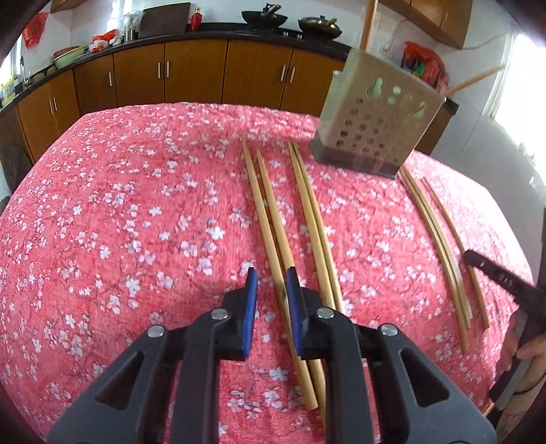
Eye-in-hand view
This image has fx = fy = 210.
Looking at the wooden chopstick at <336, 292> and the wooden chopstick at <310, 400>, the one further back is the wooden chopstick at <336, 292>.
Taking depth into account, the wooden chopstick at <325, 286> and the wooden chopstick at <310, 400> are 3.0 in apart.
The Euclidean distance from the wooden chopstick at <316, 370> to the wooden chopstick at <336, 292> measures 2.2 in.
